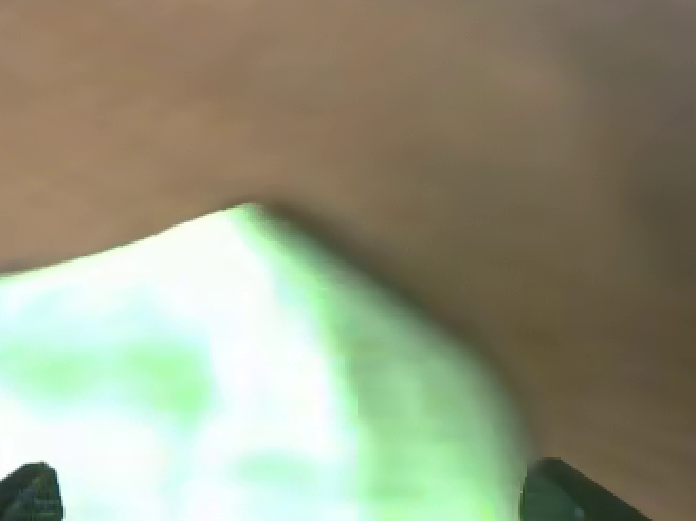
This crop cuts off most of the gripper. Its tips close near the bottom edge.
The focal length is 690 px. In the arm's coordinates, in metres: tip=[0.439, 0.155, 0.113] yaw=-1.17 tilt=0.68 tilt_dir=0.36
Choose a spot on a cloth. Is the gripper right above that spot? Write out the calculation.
Cloth: at (269, 426)
Spot straight below the gripper: (270, 473)
Offset right in the image ≈ 0.000 m
Offset up in the image ≈ 0.014 m
Image right, in the arm's axes = (cos(yaw), sin(yaw)) = (cos(-1.17), sin(-1.17)) = (0.390, -0.921)
Image up, in the arm's axes = (-sin(yaw), cos(yaw)) = (0.921, 0.390)
Move = offset right · image right + offset up · image up = 0.000 · (0.390, -0.921) + 0.014 · (0.921, 0.390) = (0.013, 0.005) m
Target = tip + move = (0.439, 0.155) + (0.013, 0.005) = (0.452, 0.160) m
Distance to move = √(0.013² + 0.005²) = 0.014 m
Lined up (within 0.02 m)? 0.014 < 0.02, so yes
